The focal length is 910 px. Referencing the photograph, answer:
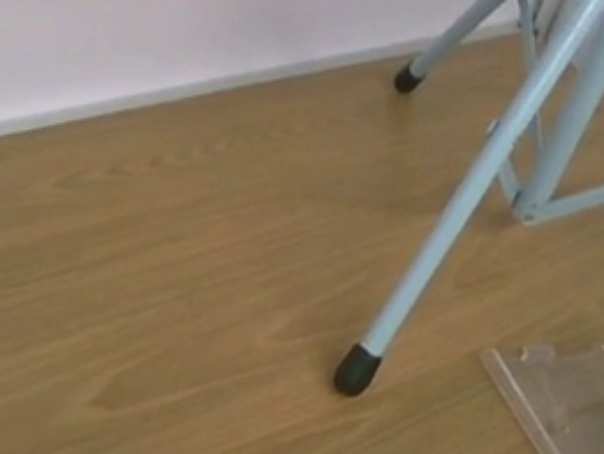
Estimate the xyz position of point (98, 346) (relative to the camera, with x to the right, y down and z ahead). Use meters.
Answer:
(-0.109, 0.064, 0.481)

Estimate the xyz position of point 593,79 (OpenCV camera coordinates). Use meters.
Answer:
(0.166, -0.082, 0.537)

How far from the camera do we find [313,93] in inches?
28.41

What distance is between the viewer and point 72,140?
613 mm

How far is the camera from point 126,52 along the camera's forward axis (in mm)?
662

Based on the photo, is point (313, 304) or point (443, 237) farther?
point (313, 304)

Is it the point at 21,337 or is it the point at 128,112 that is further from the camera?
the point at 128,112

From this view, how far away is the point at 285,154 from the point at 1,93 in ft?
0.645

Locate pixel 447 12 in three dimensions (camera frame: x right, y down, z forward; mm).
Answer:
(132, -191, 862)

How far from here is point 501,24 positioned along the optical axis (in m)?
0.898

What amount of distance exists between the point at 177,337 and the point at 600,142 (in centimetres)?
42.8

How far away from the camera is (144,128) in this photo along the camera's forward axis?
64.0cm

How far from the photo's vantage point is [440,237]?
1.546 feet

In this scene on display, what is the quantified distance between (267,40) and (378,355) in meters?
0.344

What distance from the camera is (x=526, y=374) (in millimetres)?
535

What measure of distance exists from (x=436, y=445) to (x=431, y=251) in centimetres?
10.4

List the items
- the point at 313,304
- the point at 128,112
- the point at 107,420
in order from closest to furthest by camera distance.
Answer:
the point at 107,420 → the point at 313,304 → the point at 128,112

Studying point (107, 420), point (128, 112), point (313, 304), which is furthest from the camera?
point (128, 112)

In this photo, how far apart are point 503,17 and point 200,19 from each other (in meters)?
0.349

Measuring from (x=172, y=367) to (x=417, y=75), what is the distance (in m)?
0.354

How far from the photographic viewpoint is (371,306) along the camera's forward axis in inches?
21.63

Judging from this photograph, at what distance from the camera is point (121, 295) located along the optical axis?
513 mm
